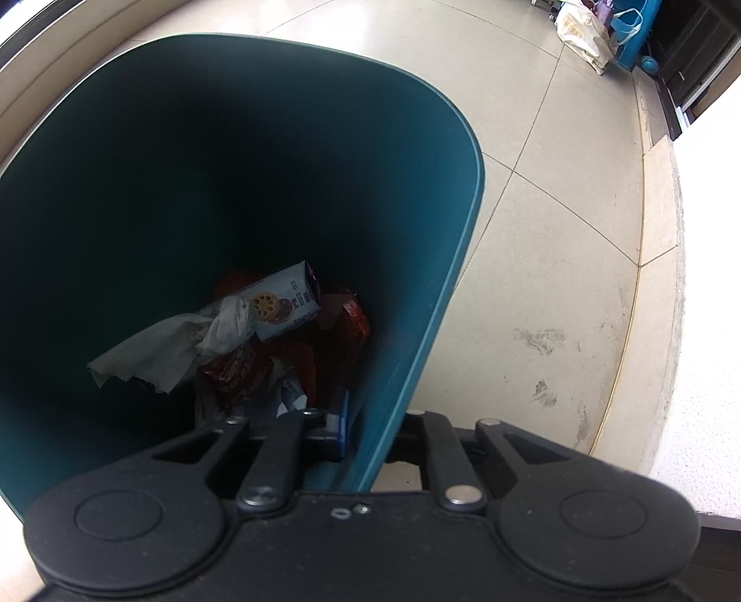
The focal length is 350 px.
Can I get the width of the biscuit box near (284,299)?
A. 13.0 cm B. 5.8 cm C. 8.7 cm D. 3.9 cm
B. 5.8 cm
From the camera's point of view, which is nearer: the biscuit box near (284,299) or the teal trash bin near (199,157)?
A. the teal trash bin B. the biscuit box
A. the teal trash bin
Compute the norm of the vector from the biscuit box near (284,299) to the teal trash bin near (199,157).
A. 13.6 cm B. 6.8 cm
A. 13.6 cm
